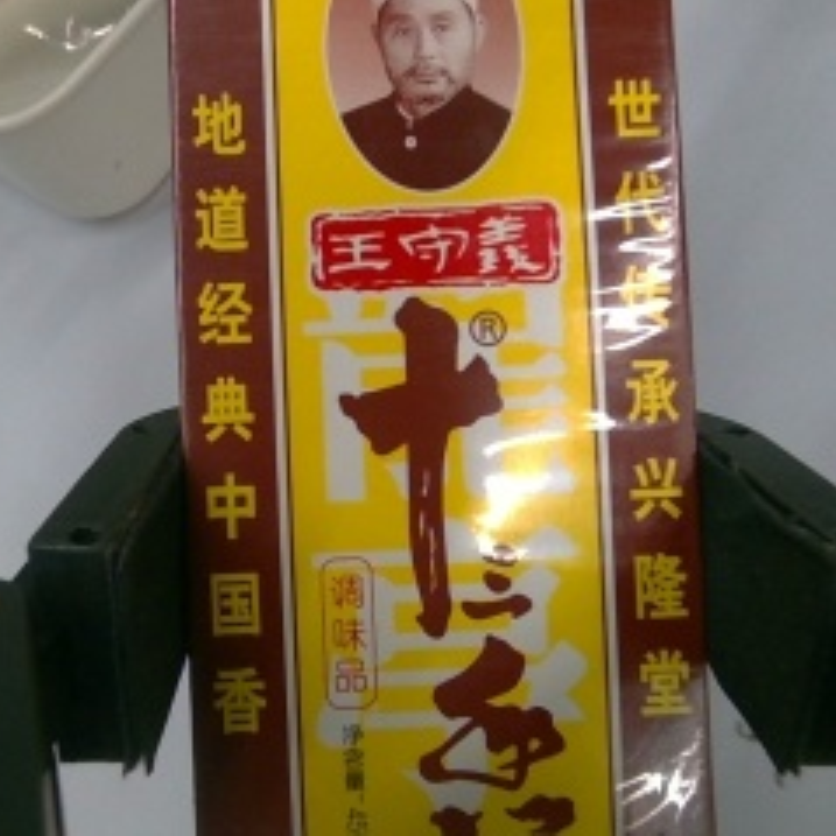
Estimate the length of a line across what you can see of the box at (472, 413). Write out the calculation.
Real size ≈ 5.2 cm
Opposite edges: (187, 424), (694, 406)
Size in the image = √((694 − 187)² + (424 − 406)²) = 507 px
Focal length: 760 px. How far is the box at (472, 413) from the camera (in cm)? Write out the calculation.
Depth = focal length × real size / size in the image = 760 × 5.2 / 507 = 7.8 cm
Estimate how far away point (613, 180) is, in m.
0.078
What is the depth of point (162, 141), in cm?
20.8
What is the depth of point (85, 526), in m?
0.067
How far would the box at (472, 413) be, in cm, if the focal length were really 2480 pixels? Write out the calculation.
Depth = focal length × real size / size in the image = 2480 × 5.2 / 507 = 25.4 cm
